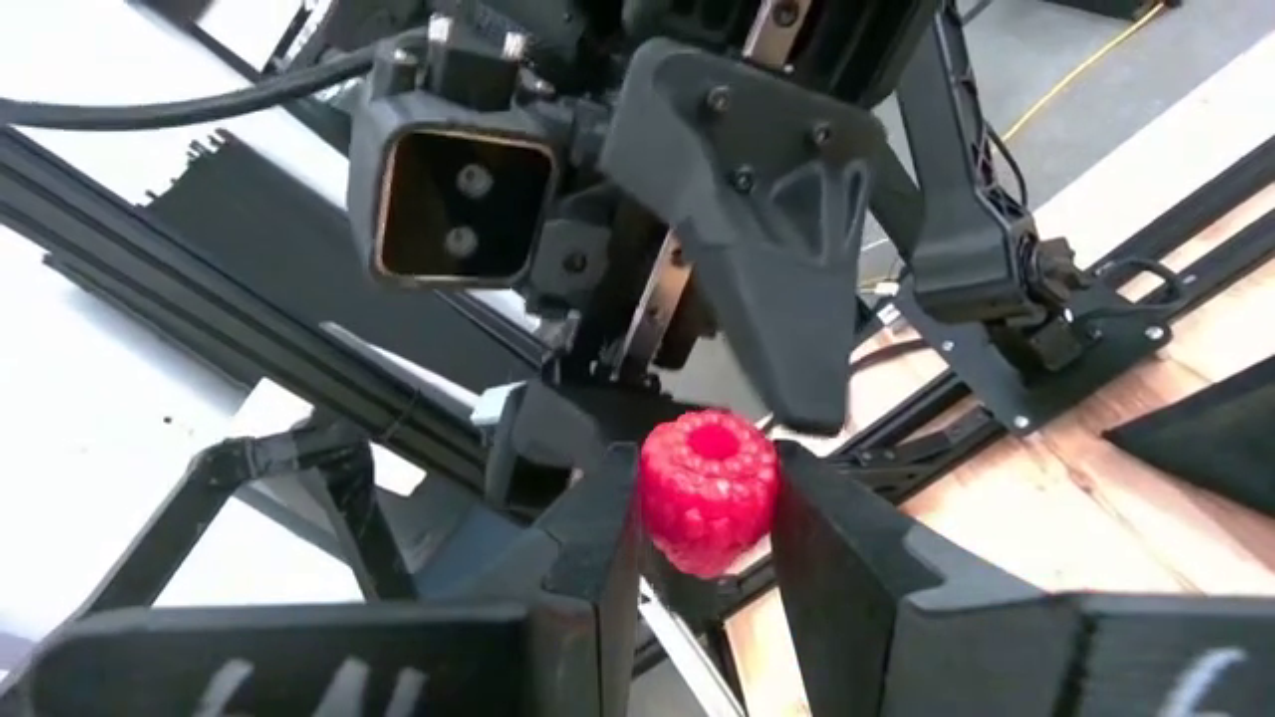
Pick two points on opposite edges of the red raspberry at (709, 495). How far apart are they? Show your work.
Real size ≈ 2.7 cm
Opposite edges: (709, 409), (709, 578)
Apparent size = 578 - 409 = 169 px
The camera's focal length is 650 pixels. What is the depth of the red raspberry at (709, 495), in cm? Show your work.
Distance = focal length × real size / apparent size = 650 × 2.7 / 169 = 10.4 cm
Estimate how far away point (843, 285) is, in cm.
12.8
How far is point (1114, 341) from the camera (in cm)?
46.3
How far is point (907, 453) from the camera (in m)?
0.526
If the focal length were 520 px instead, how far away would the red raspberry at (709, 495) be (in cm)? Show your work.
Distance = focal length × real size / apparent size = 520 × 2.7 / 169 = 8.3 cm
